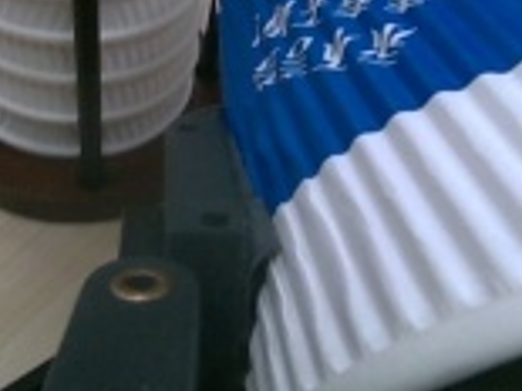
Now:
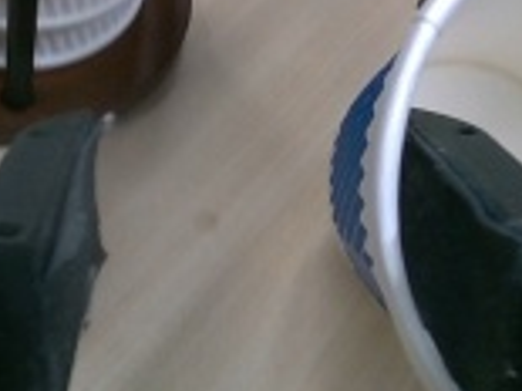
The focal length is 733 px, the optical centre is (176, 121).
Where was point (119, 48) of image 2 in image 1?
[174, 134]
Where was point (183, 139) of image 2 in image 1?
hidden
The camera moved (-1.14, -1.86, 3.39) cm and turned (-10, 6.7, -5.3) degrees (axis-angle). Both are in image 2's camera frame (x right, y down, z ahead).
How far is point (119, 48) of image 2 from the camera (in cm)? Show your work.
Match in image 1: (174, 134)
Lens distortion: small
With the camera's turn undone = (174, 134) rotated by (10, -6.7, 5.3) degrees = (92, 0)
Shift in y = 0 − 48 = -48 px
Pixels from centre = 0 − 121 = -121 px
Depth = (focal length × move down − pixels from centre × move ahead) ÷ shift = (733 × (-1.86) − (-121) × 3.39) ÷ (-48) = (-1363.38 − (-410.19)) ÷ (-48) = -953.19 ÷ (-48) = 19.9 cm
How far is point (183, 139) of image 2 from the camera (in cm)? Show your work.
Match in image 1: hidden, so can't triangulate
Depth ≈ 20.3 cm
